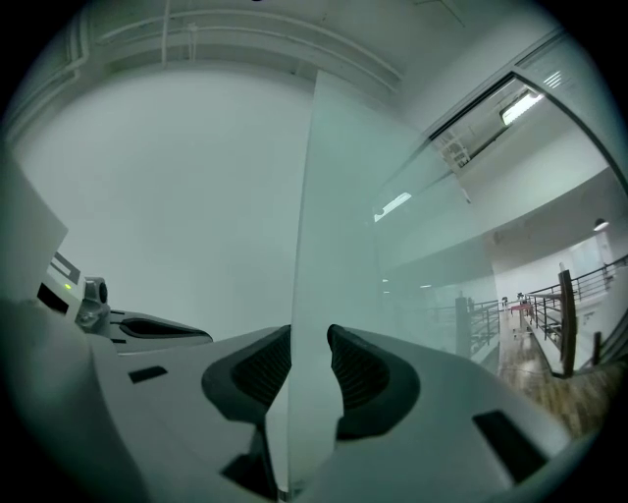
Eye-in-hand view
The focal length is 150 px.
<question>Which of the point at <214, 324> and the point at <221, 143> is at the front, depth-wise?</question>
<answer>point at <214, 324></answer>
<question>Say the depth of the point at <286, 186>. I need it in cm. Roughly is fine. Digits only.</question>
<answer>47</answer>
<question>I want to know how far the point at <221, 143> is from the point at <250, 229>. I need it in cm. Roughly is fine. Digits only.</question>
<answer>36</answer>
